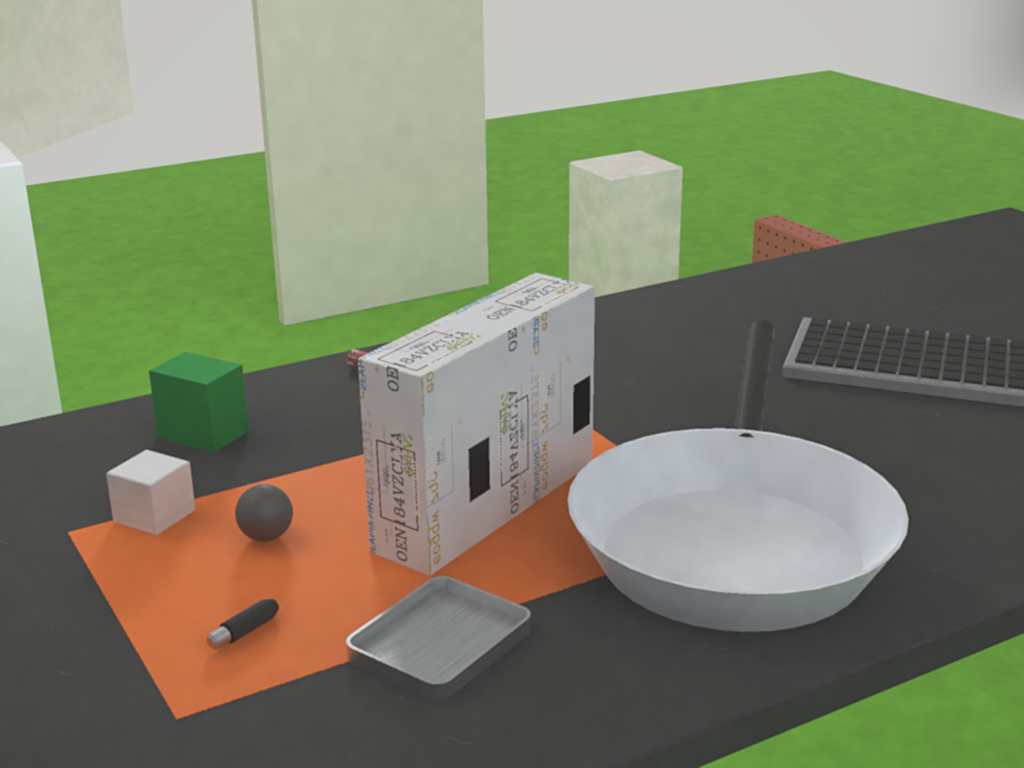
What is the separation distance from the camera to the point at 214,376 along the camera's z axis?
3.811 feet

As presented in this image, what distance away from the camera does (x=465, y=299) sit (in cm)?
412.5

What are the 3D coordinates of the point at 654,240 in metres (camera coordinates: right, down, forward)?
(0.345, -0.348, 3.350)

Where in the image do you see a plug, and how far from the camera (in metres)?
[243, 623], 0.916 metres

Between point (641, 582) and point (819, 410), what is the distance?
383 mm

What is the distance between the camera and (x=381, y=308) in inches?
160.05

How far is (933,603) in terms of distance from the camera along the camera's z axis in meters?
0.95

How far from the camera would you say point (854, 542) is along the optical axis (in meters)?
1.02

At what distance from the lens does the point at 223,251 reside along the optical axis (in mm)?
4557

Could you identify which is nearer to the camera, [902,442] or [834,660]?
[834,660]

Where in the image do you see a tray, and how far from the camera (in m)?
(438,637), 0.915 m

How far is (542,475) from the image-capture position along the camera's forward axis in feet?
3.56

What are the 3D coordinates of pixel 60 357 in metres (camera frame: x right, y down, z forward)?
(-1.227, -0.072, 3.756)

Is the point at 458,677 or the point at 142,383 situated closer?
the point at 458,677

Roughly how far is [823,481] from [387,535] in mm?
337

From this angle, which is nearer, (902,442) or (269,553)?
(269,553)

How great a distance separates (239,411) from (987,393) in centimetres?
66.3

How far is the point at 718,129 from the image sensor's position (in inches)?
235.39

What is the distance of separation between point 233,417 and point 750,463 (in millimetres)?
439
